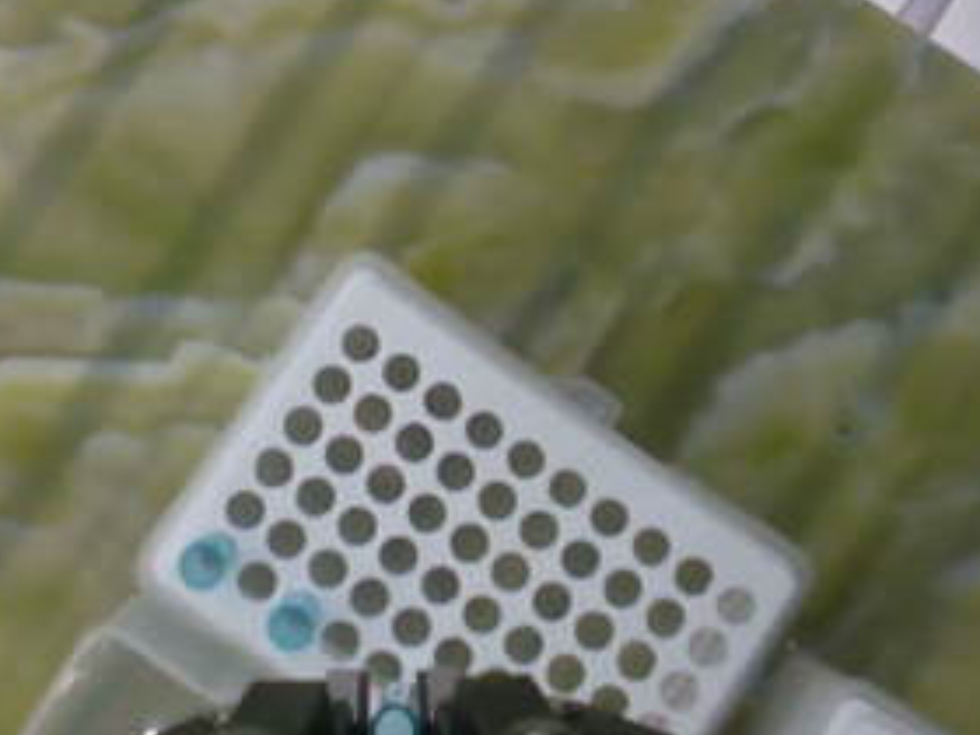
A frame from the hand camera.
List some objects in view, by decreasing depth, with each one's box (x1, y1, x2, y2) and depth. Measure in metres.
1. blue pipette tip: [266, 592, 322, 654]; 0.310 m
2. blue pipette tip: [178, 532, 234, 592]; 0.309 m

